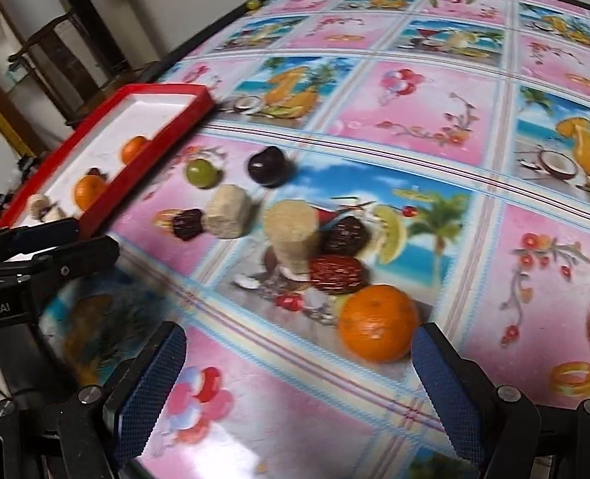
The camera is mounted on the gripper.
pixel (x=406, y=325) depth (meters): 0.135
depth excess of pixel (x=68, y=236) over pixel (x=331, y=304) (meters): 0.036
lens-to-pixel (x=468, y=336) distance (meters): 0.148
